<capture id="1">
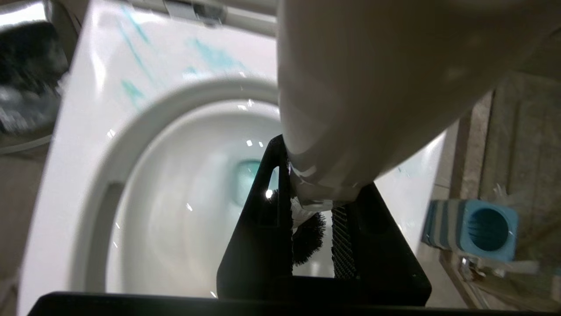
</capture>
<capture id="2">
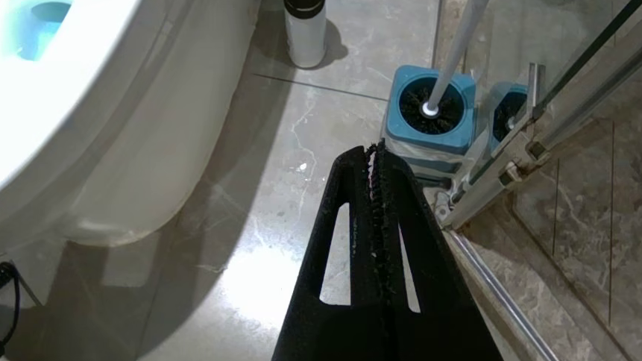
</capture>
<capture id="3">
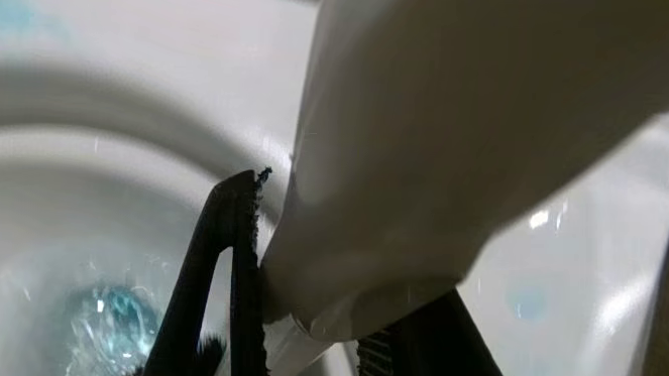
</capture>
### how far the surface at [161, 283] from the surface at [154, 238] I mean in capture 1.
Around 2.4 inches.

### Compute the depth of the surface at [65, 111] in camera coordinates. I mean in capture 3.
Around 9.8 inches.

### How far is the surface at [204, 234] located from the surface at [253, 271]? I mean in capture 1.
Around 14.9 inches.

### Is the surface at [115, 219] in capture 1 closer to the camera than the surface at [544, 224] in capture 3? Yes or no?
No.

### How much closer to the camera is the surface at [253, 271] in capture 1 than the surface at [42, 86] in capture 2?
9.5 inches.

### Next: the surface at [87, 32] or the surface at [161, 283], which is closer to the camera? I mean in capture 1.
The surface at [87, 32].

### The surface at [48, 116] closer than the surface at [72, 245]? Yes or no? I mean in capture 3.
Yes.

